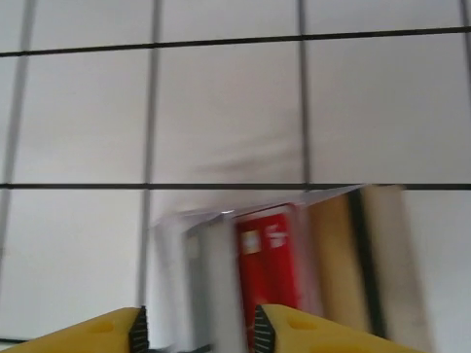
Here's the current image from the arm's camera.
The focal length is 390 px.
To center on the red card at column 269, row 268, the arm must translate right.
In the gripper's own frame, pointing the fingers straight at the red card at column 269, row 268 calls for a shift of 3.3 cm to the right and 4.0 cm down.
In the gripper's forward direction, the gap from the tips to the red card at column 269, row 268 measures 7.2 cm.
